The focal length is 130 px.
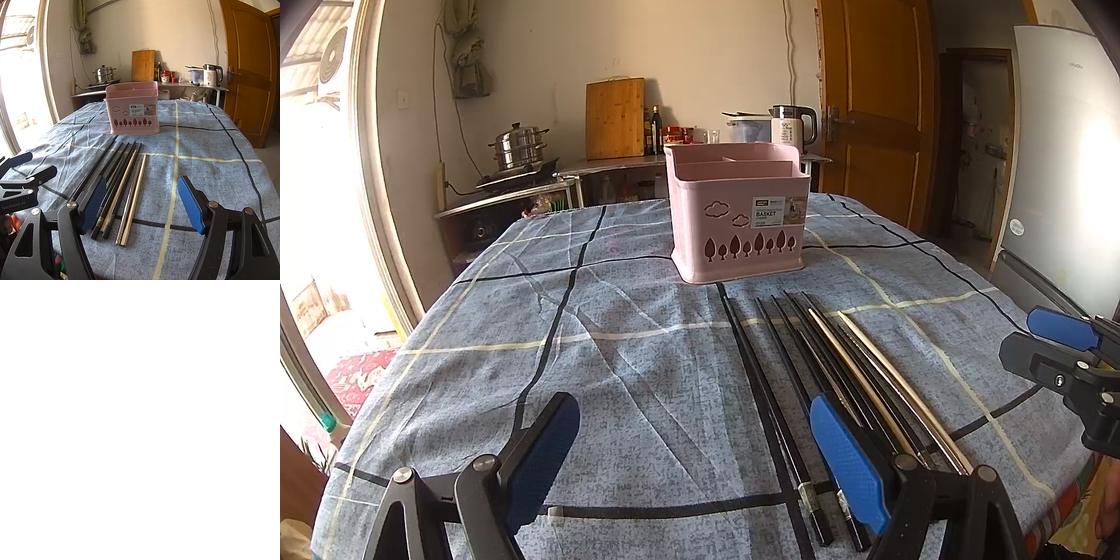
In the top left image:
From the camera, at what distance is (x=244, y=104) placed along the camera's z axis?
3.738ft

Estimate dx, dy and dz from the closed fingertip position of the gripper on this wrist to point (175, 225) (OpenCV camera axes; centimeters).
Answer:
(4.6, 7.4, 2.0)

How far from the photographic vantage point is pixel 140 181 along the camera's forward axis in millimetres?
226

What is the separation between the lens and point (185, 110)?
0.538 m

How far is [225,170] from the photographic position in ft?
0.729

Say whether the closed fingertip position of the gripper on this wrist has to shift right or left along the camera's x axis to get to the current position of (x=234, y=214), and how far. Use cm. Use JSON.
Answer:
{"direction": "right", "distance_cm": 6.1}

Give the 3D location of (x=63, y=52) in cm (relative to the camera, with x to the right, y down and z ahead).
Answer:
(-95.4, -110.9, 118.2)

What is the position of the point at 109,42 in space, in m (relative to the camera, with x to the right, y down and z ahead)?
(-0.430, -1.403, 1.497)

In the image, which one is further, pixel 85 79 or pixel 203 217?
pixel 85 79

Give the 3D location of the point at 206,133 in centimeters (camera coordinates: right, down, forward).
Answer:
(19.7, -2.2, 35.7)

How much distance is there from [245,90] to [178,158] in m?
1.483

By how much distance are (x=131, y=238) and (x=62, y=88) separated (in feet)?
5.632

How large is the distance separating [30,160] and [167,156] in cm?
28.5

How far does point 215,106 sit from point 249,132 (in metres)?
1.245

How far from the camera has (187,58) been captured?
4.556ft

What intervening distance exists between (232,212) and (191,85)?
1.394 metres

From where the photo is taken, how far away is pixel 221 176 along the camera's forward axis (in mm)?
212

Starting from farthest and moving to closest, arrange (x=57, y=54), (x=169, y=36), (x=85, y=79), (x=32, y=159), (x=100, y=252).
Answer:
(x=85, y=79) → (x=169, y=36) → (x=57, y=54) → (x=32, y=159) → (x=100, y=252)

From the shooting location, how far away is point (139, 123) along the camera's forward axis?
37.8cm

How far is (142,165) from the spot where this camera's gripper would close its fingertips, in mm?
133

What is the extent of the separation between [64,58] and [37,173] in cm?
173.3

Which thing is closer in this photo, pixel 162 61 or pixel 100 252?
pixel 100 252

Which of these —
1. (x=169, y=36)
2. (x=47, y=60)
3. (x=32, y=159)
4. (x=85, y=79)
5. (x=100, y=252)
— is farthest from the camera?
(x=85, y=79)

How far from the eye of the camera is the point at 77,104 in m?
1.637

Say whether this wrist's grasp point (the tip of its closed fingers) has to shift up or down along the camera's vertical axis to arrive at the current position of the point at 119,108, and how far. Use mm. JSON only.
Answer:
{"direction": "up", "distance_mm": 128}

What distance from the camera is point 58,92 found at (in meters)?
1.313
